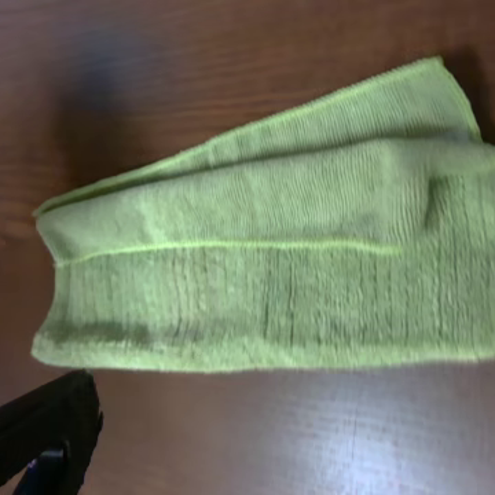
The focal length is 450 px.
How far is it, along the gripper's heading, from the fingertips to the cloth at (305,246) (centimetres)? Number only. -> 13.4
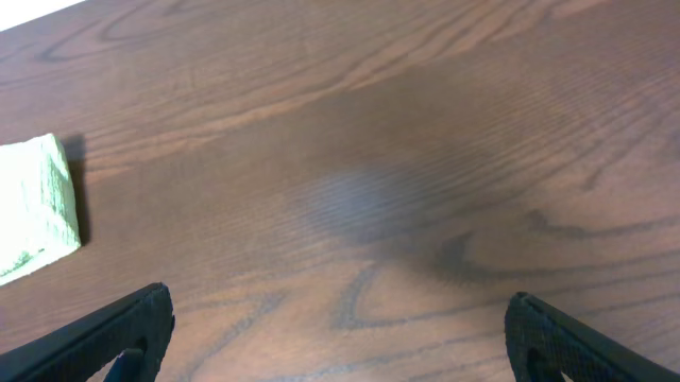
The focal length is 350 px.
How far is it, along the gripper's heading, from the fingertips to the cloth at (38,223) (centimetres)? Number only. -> 20.3
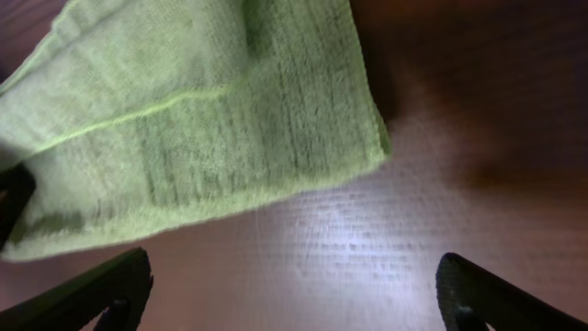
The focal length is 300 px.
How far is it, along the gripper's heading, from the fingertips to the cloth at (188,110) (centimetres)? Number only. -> 6.9
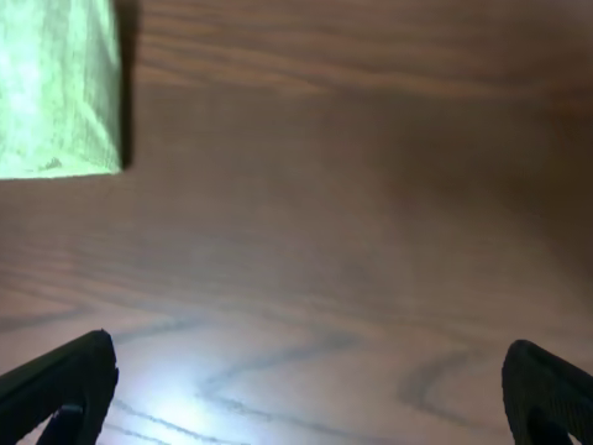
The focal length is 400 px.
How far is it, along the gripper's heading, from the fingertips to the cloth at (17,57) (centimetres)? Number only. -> 23.7
